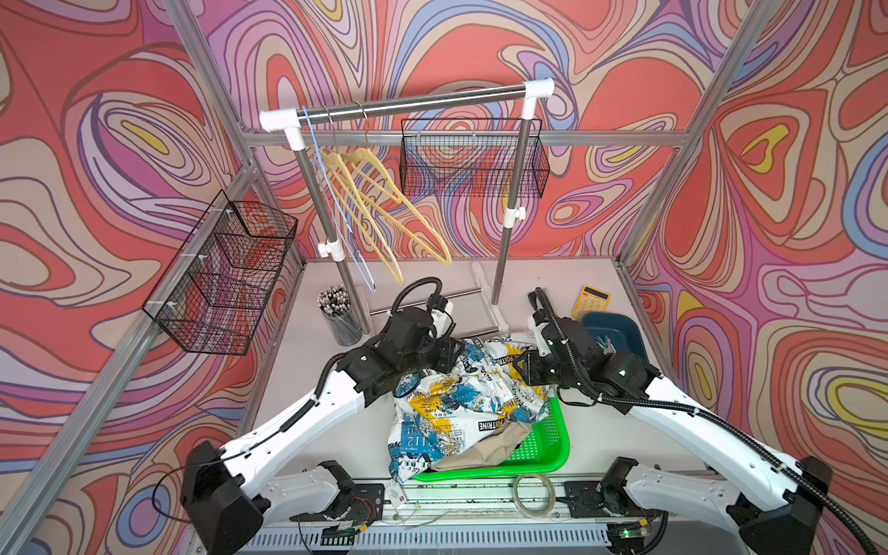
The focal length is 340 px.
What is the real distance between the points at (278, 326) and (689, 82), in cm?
132.5
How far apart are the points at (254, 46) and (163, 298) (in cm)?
58.7
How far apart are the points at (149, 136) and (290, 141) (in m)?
0.341
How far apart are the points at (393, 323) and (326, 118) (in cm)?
32.8
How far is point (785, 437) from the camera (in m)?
0.668
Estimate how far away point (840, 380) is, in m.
0.578
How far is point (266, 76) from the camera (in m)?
0.812
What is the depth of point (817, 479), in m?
0.395
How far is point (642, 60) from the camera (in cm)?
79.2
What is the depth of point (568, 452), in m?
0.731
